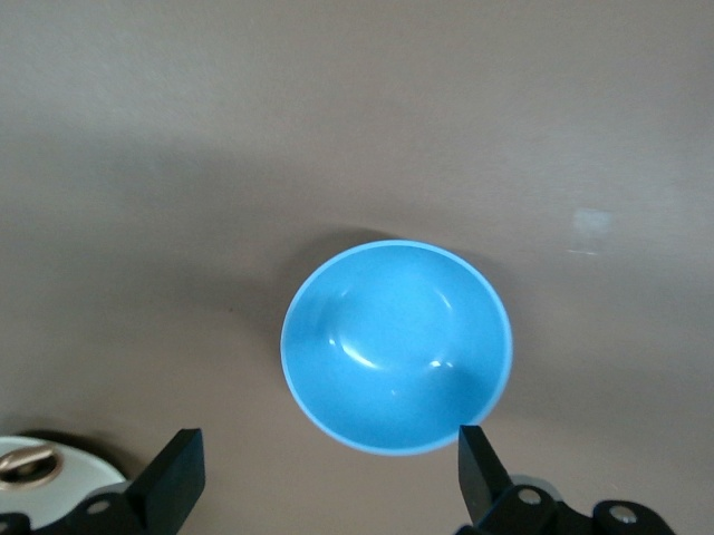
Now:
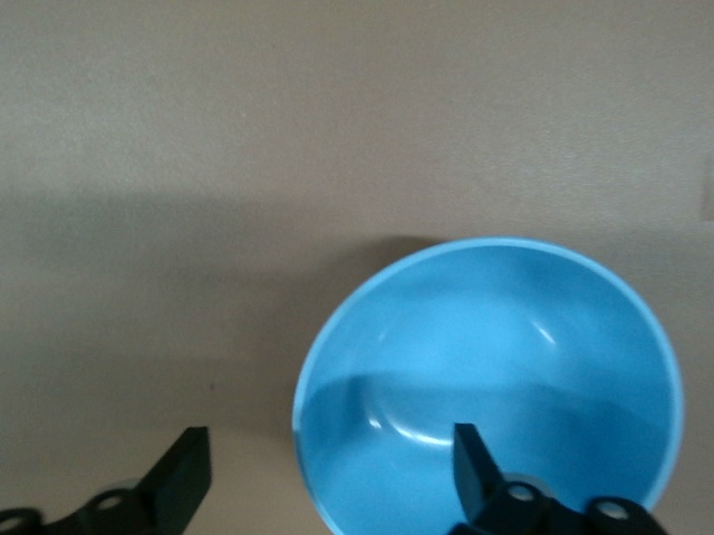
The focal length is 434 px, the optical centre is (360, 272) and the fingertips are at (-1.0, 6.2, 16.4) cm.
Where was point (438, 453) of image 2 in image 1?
[372, 373]
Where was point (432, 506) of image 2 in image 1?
[362, 399]
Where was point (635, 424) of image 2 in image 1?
[485, 369]
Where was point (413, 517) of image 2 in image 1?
[349, 402]
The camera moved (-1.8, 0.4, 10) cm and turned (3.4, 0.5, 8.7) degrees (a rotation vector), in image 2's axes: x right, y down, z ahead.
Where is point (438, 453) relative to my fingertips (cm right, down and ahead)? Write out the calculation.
In image 1: (372, 373)
Lens distortion: small
With the camera's turn undone = (372, 373) rotated by (-3.4, -0.5, -8.7) degrees = (386, 398)
Shift in y = 398 − 453 = -55 px
Pixels from centre = 398 − 272 = 126 px
Depth = (focal length × move down − pixels from centre × move ahead) ÷ shift = (434 × 0.4 − 126 × 10) ÷ (-55) = (173.6 − 1260) ÷ (-55) = -1086.4 ÷ (-55) = 19.8 cm
Right of the camera = (x − centre x) × depth ÷ focal length = (438 − 360) × 19.8 ÷ 434 = 3.6 cm
Down from the camera = (y − centre y) × depth ÷ focal length = (453 − 272) × 19.8 ÷ 434 = 8.3 cm
Offset = (right, down, depth) − fingertips = (3.6, 8.3, 19.8) − (-1.0, 6.2, 16.4) = (4.6, 2.1, 3.4) cm
Between the fingers? no
